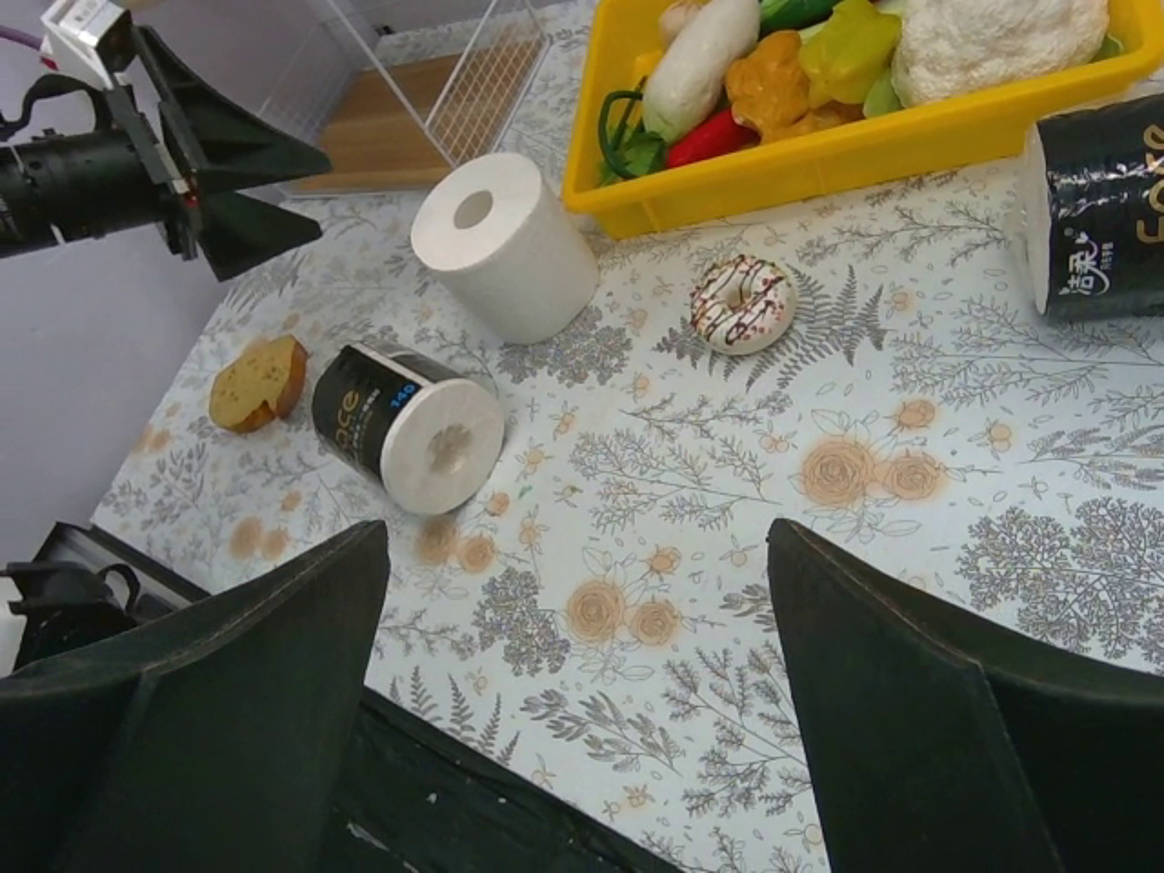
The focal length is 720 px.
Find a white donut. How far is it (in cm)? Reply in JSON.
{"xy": [746, 299], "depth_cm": 46.7}
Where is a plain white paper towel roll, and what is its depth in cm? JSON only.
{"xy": [495, 235], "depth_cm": 49.4}
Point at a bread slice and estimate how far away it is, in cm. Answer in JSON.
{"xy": [257, 391], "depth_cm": 67.8}
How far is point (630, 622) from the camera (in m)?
0.44
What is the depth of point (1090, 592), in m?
0.34
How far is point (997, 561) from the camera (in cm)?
36.6
